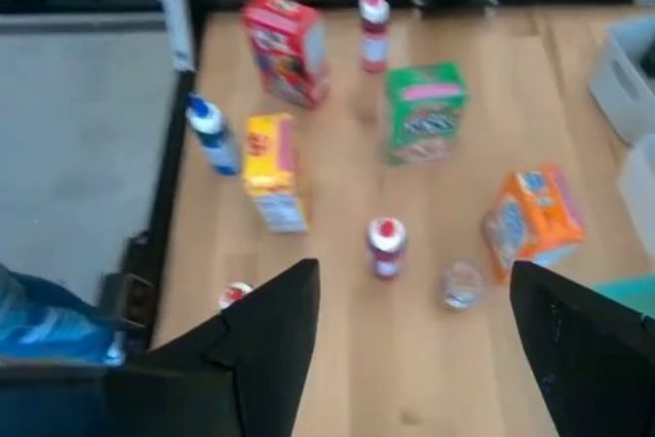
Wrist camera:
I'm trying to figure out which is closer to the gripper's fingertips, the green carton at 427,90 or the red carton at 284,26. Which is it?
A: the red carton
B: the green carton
B
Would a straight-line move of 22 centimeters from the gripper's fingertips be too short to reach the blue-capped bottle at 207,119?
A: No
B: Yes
B
